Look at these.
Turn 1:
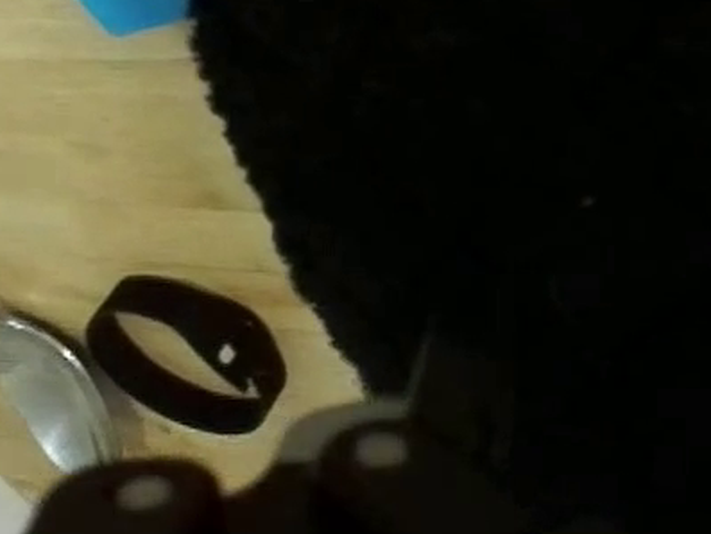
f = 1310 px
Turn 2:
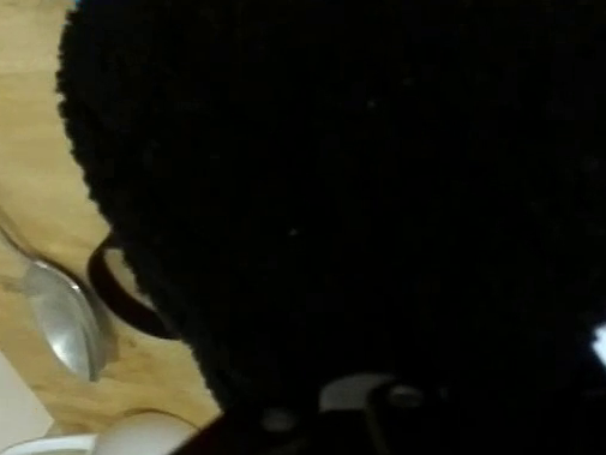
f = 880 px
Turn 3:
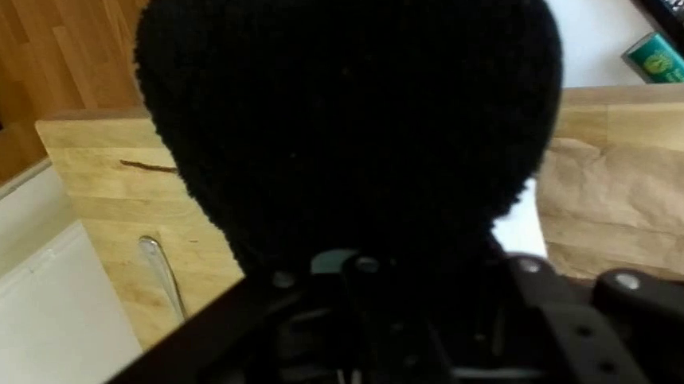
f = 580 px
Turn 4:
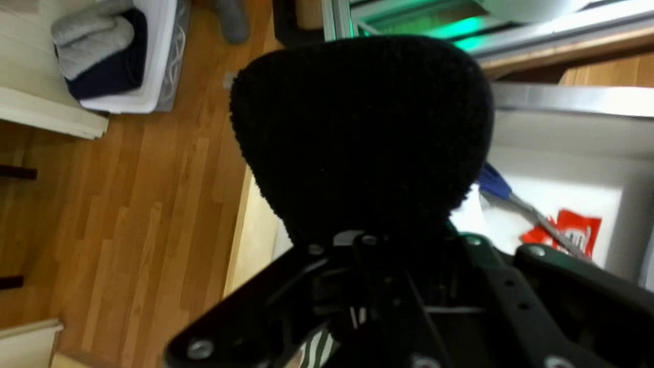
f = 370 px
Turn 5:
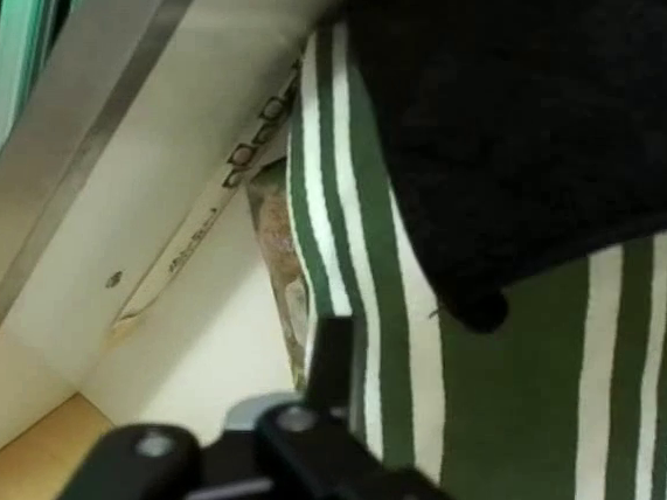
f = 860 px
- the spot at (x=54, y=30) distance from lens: 35.2 cm
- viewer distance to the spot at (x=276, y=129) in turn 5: 37.5 cm
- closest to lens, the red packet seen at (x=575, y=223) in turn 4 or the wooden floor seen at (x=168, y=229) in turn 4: the red packet
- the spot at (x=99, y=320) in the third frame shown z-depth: 197.2 cm
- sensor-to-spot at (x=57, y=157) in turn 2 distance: 35.5 cm
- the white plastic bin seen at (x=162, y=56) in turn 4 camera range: 150.2 cm
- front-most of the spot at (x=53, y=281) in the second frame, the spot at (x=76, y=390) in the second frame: the spot at (x=53, y=281) in the second frame
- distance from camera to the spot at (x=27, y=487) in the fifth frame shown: 44.6 cm
